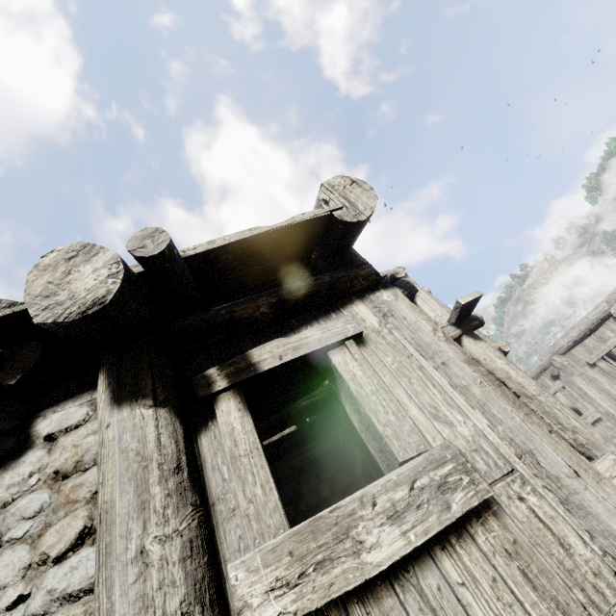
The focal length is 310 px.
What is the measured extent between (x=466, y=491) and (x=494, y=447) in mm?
408

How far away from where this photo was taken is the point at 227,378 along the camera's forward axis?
2.28m

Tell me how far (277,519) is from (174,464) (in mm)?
652

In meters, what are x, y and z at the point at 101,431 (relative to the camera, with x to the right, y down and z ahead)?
(-1.28, 0.77, 1.91)

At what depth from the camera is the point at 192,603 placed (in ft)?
4.36

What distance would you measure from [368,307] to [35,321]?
7.73ft

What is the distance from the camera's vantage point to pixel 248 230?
8.38 ft

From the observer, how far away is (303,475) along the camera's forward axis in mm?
6113

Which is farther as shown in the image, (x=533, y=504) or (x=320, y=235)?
(x=320, y=235)

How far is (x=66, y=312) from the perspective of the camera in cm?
180

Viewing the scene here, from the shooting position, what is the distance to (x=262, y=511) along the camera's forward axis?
5.61 feet

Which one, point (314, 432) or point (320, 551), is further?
point (314, 432)

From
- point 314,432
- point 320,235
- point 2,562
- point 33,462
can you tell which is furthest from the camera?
point 314,432

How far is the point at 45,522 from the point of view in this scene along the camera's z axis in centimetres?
166

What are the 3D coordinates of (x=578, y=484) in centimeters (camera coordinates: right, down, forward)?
(146, 95, 166)

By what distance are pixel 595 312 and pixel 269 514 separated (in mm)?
12457

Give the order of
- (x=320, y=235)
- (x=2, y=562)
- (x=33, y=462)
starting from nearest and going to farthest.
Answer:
(x=2, y=562) < (x=33, y=462) < (x=320, y=235)

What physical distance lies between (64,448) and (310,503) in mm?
5002

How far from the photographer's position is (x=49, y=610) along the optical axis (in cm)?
140

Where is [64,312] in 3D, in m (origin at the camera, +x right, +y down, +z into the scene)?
(-1.42, 0.03, 1.79)

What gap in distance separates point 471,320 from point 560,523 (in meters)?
4.49

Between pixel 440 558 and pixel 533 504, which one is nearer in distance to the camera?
pixel 440 558

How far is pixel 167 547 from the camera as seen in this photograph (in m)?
1.43
